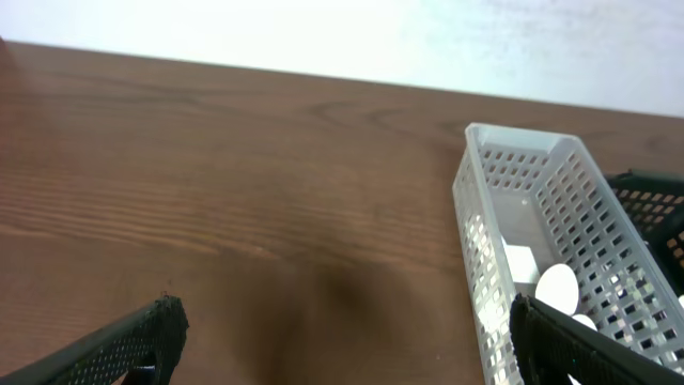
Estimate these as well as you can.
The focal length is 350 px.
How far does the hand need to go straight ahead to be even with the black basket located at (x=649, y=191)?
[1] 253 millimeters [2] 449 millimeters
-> [1] 253 millimeters
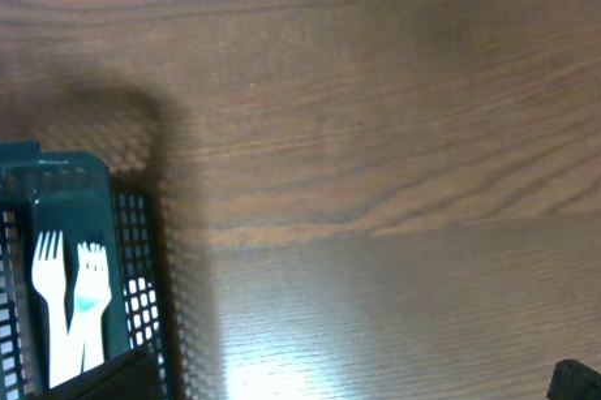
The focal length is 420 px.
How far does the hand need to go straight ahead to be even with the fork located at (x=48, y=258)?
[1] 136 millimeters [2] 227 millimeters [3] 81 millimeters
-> [2] 227 millimeters
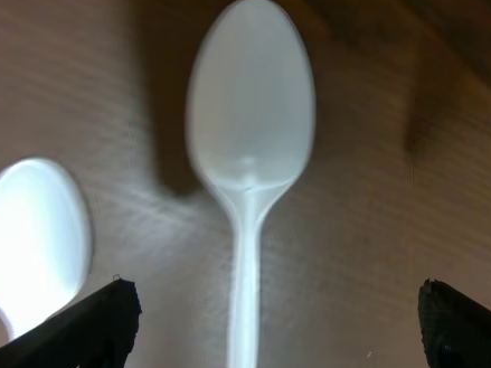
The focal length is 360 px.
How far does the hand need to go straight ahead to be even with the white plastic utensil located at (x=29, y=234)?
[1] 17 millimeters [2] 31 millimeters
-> [2] 31 millimeters
